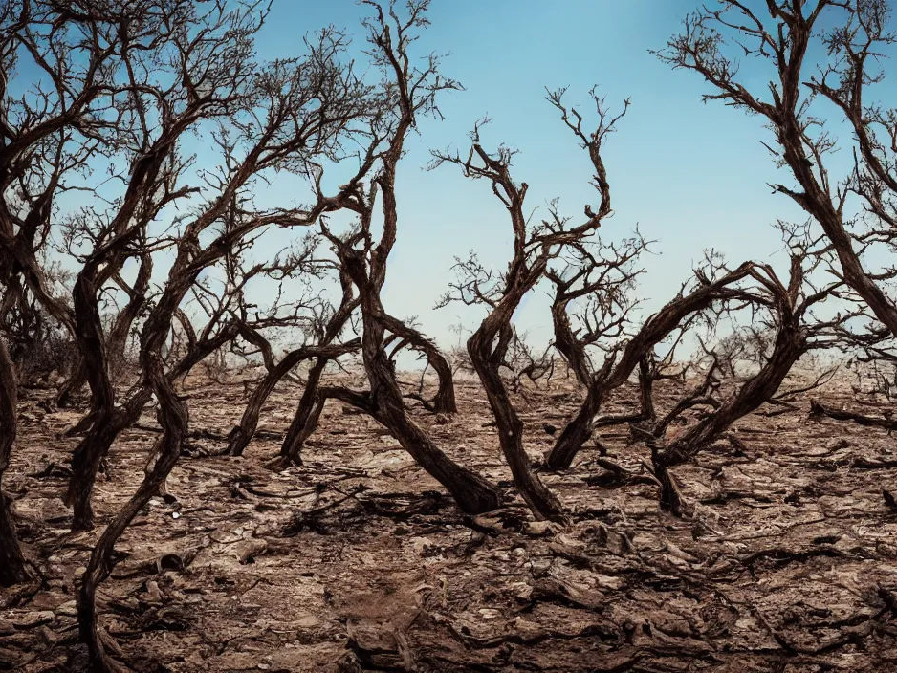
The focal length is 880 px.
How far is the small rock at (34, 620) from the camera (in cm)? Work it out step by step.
Opposite edges: (13, 625), (54, 612)
Physical span ≈ 36.6 cm
Span in pixels = sqrt((54 - 13)^2 + (625 - 612)^2) = 43 px
Depth = focal length * physical span / span in pixels = 880 * 36.6 / 43 = 749.0 cm
